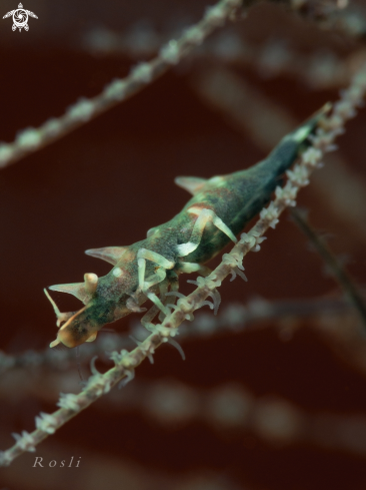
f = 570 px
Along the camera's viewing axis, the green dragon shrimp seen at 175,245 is 3 cm out.
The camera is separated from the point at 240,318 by 3 cm.
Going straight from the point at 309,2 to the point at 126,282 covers 2 cm.
